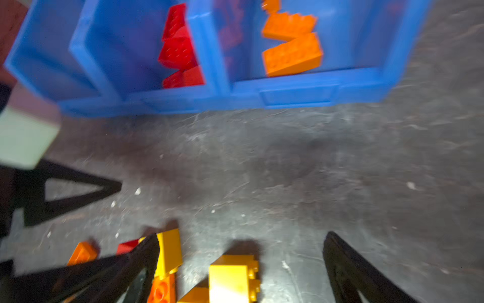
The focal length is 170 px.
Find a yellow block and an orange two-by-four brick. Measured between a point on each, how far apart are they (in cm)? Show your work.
Yellow block: at (234, 284), depth ~ 15.6 cm
Orange two-by-four brick: at (296, 56), depth ~ 20.0 cm
Offset across the image ~ 22.9 cm
Depth offset = 20.0 - 15.6 = 4.4 cm
Distance = sqrt(offset across the image**2 + depth offset**2) = sqrt(22.9**2 + 4.4**2) = 23.3 cm
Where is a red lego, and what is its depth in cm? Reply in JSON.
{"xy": [174, 81], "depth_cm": 25.2}
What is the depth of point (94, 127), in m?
0.319
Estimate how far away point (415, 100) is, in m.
0.173
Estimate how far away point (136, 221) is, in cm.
24.1
